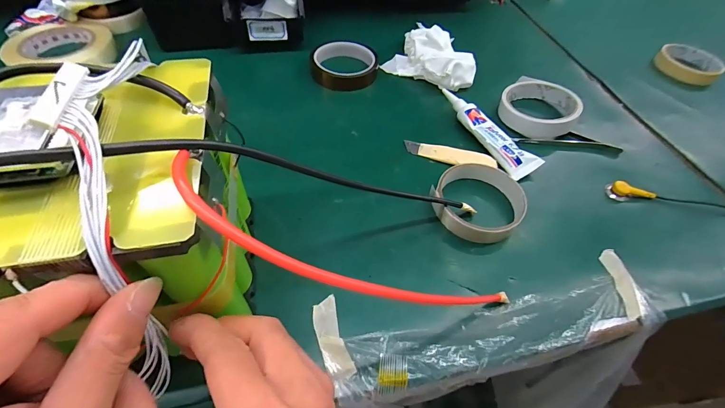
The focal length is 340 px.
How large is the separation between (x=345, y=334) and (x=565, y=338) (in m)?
0.17

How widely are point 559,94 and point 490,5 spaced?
0.28 meters

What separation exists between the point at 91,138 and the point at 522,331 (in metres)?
0.28

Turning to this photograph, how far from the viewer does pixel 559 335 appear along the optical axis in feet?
0.85

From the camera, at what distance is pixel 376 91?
18.06 inches

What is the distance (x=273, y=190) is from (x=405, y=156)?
146 mm

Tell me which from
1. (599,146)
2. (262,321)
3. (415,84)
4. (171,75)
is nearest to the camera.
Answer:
(262,321)

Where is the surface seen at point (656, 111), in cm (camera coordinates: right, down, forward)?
(38.0, -11.9, 44.1)

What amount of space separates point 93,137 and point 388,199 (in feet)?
0.80

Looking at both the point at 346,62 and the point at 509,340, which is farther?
the point at 346,62

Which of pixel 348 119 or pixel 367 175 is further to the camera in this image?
pixel 348 119

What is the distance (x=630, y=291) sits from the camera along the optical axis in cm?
28.5

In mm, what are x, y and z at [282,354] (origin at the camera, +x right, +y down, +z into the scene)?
(-39, 75, 169)

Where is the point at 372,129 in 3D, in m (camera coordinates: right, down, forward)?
(0.012, -0.089, 0.406)

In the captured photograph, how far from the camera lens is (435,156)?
1.227 ft

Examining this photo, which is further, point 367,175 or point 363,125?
point 363,125

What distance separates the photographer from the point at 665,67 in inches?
19.96

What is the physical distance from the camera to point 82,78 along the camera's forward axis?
157 mm

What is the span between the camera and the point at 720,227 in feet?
1.06

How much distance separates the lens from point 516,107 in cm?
43.3

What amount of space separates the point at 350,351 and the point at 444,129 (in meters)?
0.28

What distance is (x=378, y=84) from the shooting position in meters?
0.46

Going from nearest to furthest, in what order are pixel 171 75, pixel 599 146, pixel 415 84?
pixel 171 75
pixel 599 146
pixel 415 84
